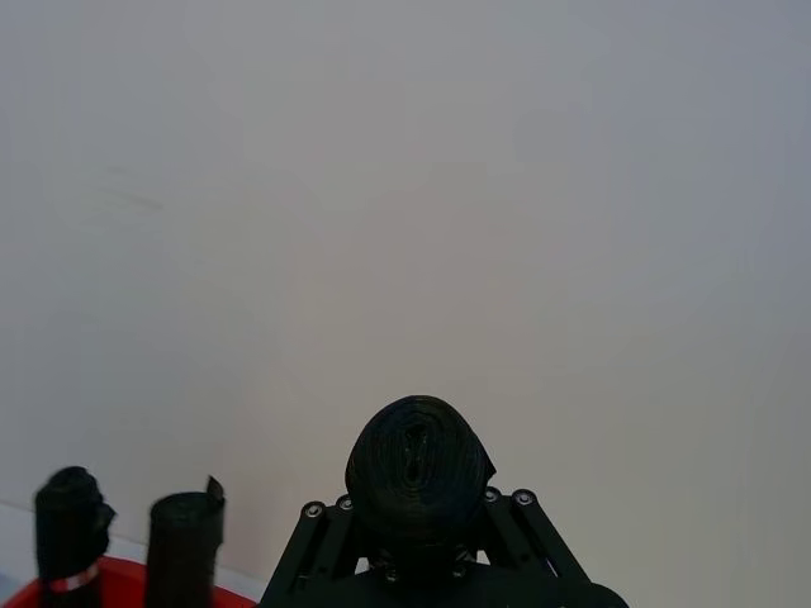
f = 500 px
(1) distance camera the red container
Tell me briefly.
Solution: The depth is 38.6 cm.
